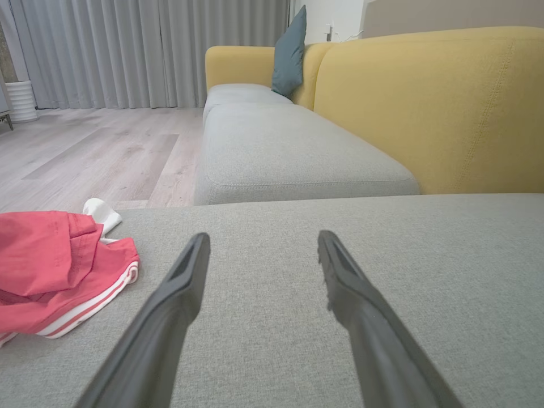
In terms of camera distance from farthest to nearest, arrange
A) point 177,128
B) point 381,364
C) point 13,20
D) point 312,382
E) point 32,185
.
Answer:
point 13,20, point 177,128, point 32,185, point 312,382, point 381,364

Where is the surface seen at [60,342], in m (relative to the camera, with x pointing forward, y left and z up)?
(0.216, 0.178, -0.117)

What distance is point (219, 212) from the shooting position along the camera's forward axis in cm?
43.6

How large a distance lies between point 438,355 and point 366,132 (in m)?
0.927

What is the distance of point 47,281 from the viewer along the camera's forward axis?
0.775 feet

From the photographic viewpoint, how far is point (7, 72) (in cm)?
246.2

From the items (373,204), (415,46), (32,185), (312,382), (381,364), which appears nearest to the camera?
(381,364)

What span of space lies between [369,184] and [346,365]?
1.717ft

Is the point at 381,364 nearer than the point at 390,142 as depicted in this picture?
Yes

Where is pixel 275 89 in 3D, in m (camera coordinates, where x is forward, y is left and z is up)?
(2.014, -0.026, 0.817)

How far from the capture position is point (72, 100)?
10.767 feet

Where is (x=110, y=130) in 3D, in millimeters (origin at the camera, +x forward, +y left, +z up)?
(2383, 1412, 650)

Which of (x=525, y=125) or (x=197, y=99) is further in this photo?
(x=197, y=99)

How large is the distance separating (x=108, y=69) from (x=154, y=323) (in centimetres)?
402.2

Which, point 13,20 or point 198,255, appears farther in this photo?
point 13,20

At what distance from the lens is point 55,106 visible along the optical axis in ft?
10.706

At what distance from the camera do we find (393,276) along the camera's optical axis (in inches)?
11.56

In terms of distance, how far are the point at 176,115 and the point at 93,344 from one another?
317.9 cm

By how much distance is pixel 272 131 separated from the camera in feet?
3.025

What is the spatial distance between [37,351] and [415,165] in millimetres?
852

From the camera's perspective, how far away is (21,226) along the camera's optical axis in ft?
0.920

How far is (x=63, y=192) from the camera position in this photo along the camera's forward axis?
1270 millimetres

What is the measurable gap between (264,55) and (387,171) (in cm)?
233.7
